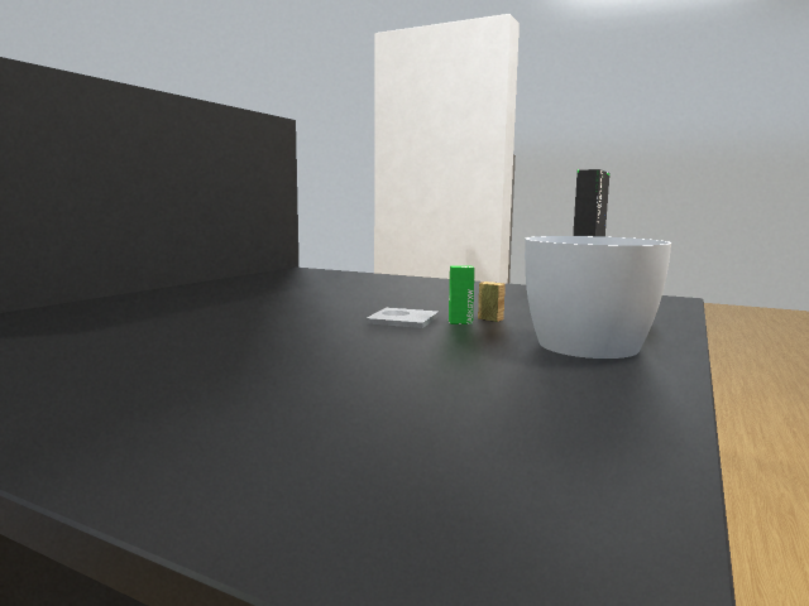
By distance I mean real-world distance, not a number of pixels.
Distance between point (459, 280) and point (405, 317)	92 mm
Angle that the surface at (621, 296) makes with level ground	82 deg
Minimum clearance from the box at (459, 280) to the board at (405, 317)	23 mm
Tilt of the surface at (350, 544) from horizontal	0 deg
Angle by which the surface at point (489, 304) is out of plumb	0 deg
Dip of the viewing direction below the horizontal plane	10 deg
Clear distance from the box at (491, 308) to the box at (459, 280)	23 mm
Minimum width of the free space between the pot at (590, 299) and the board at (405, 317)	147 mm
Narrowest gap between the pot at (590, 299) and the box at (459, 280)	90 mm
